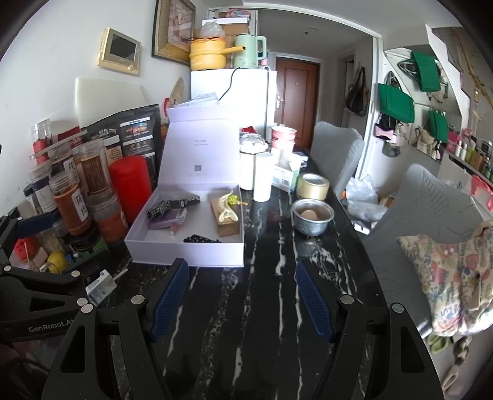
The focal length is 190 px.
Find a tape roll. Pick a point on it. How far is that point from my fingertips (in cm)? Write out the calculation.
Where the fingertips would meet: pixel (243, 262), depth ≈ 12.9 cm
Tape roll: pixel (313, 186), depth ≈ 52.1 cm
Forward = object depth - fingertip depth = 52.1 - 12.9 = 39.2 cm
Right of the fingertips ≈ 20.4 cm
Down from the fingertips ≈ -10.6 cm
Distance = √(forward² + right² + down²) = √(39.2² + 20.4² + (-10.6)²) = 45.4 cm
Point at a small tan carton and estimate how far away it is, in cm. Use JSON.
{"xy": [228, 226], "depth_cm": 38.4}
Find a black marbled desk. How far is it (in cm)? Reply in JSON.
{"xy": [264, 307], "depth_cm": 26.7}
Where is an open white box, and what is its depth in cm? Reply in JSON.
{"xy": [188, 227], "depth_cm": 41.8}
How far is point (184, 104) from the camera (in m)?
0.641
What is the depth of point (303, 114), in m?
3.405
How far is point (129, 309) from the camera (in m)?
0.067
